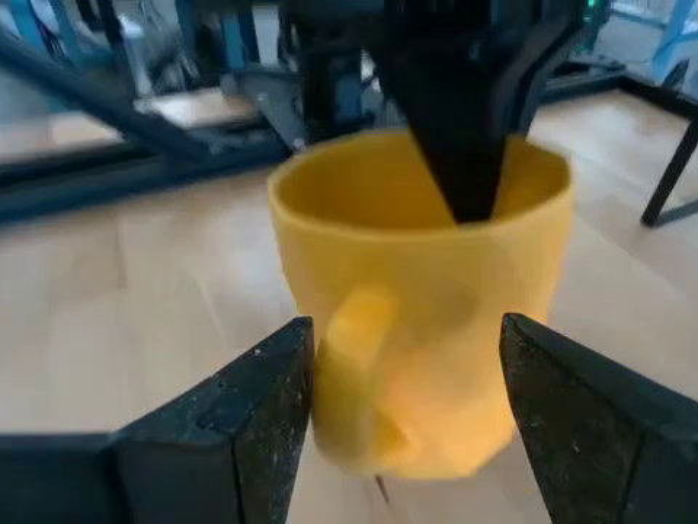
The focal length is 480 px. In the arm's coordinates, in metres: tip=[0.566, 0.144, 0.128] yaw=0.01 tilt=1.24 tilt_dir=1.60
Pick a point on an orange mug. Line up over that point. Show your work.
Orange mug: at (422, 297)
Going straight down, the gripper lands at: (406, 467)
Gap right in the picture ≈ 0.005 m
Gap up in the picture ≈ 0.013 m
Picture right, in the arm's axes = (cos(yaw), sin(yaw)) = (cos(0.01), sin(0.01)) = (1.000, 0.010)
Picture up, in the arm's axes = (-sin(yaw), cos(yaw)) = (-0.010, 1.000)
Move = gap right × picture right + gap up × picture up = 0.005 × (1.000, 0.010) + 0.013 × (-0.010, 1.000) = (0.005, 0.013) m
Goal = tip + move = (0.566, 0.144) + (0.005, 0.013) = (0.571, 0.157) m
Distance to move = √(0.005² + 0.013²) = 0.014 m
Lined up already (within 0.02 m)? 0.014 < 0.02, so yes
